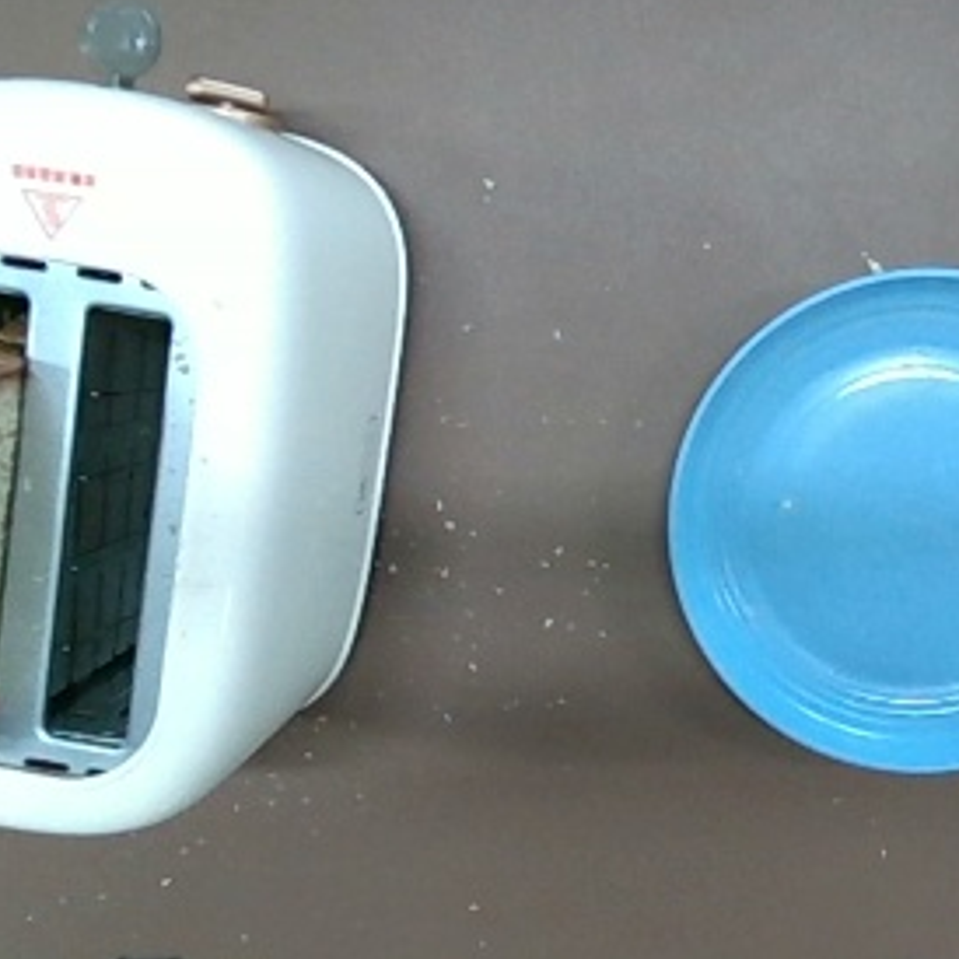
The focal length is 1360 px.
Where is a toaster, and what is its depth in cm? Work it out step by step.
Position in the image: (201, 267)
Opposite edges: (26, 829), (131, 87)
Apparent size = sqrt((131 - 26)**2 + (829 - 87)**2) = 749 px
Actual size ~ 21.9 cm
Distance from the camera = focal length * actual size / apparent size = 1360 * 21.9 / 749 = 39.8 cm
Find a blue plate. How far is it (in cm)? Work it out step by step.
Position in the image: (925, 526)
Opposite edges: (925, 271), (925, 771)
Apparent size = 771 - 271 = 500 px
Actual size ~ 19.7 cm
Distance from the camera = focal length * actual size / apparent size = 1360 * 19.7 / 500 = 53.6 cm
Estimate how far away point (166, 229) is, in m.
0.38
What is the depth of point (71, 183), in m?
0.38
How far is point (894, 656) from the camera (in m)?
0.55
